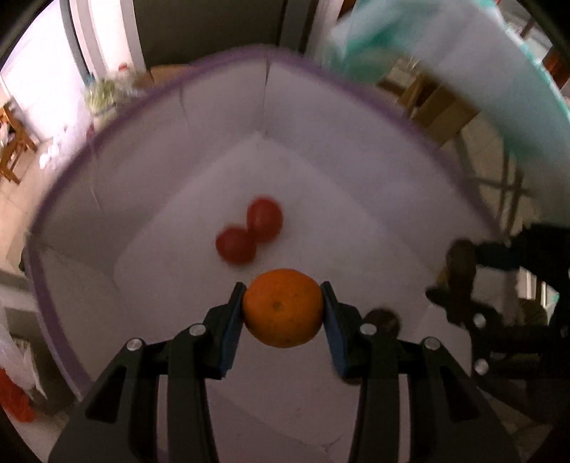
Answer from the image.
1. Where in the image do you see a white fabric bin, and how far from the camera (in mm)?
<342, 118>, 166 millimeters
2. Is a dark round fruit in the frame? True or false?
true
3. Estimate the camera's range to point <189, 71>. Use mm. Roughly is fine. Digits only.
121
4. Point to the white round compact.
white round compact not found
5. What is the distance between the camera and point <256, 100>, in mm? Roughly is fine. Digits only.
195
